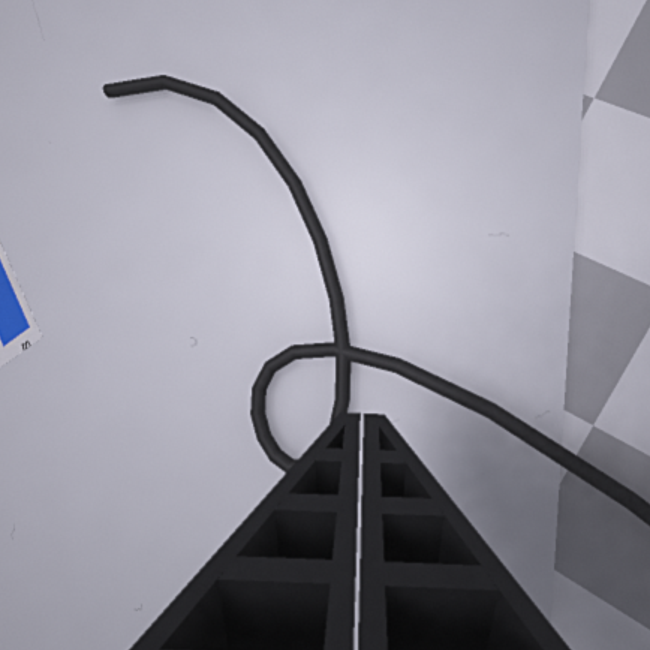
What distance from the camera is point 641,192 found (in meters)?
0.137

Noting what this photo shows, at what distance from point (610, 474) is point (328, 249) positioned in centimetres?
12.9

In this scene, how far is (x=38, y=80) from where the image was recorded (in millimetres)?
213

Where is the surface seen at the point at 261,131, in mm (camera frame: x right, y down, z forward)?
(-26, -80, 171)

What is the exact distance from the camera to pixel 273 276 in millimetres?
179

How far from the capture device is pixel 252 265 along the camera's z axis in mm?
182

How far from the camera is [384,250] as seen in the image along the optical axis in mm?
163

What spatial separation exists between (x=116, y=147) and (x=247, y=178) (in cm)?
7.1

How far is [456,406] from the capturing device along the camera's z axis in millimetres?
159

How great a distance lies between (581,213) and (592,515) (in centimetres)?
10.6

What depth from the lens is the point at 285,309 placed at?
17.8cm

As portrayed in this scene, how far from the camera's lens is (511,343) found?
15.1 centimetres

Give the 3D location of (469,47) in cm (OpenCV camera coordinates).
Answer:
(5.4, -10.5, 14.8)

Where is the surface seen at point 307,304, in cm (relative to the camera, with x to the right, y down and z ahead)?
(-0.7, -0.9, 17.5)

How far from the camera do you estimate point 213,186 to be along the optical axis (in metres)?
0.185
